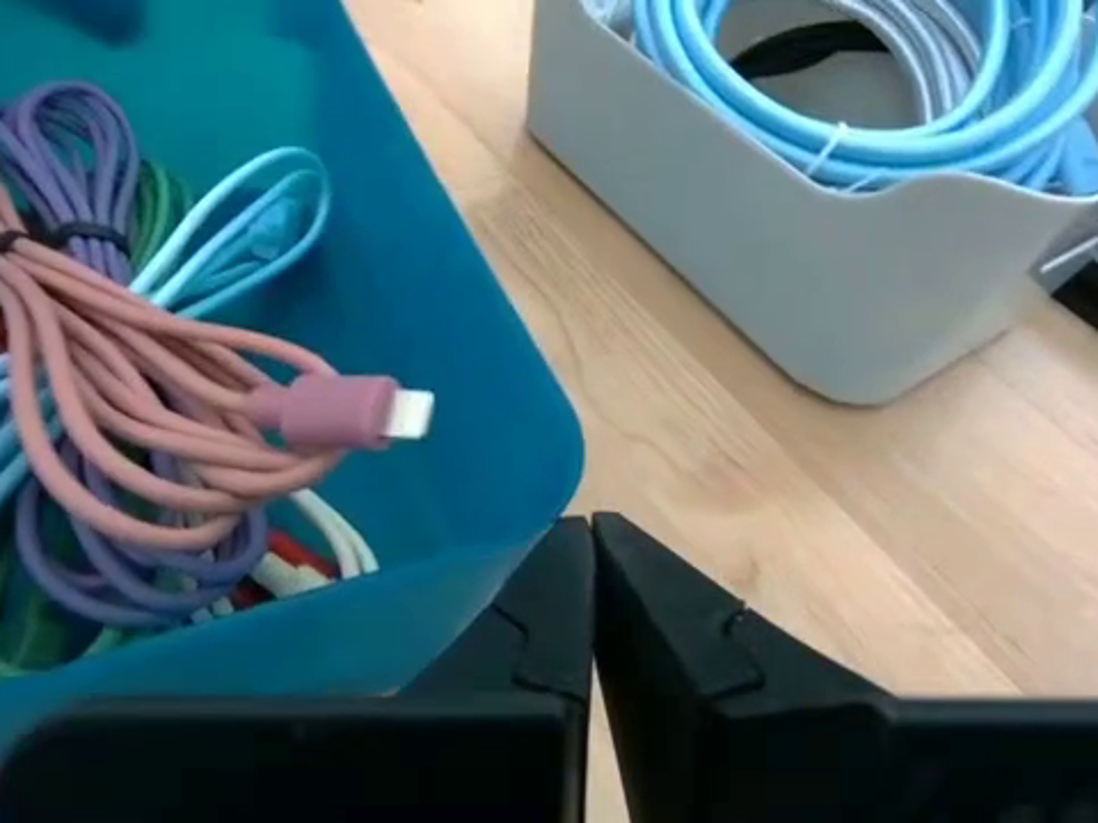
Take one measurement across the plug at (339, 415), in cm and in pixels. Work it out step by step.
True size ≈ 1.1 cm
Opposite edges: (339, 376), (339, 446)
Size in pixels = 446 − 376 = 70 px
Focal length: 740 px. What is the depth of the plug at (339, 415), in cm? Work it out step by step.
Distance from the camera = focal length × true size / size in pixels = 740 × 1.1 / 70 = 11.6 cm
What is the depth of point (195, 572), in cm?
12.2
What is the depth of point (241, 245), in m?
0.18
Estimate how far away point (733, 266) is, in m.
0.22
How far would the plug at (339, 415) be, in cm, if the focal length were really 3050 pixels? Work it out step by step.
Distance from the camera = focal length × true size / size in pixels = 3050 × 1.1 / 70 = 47.9 cm
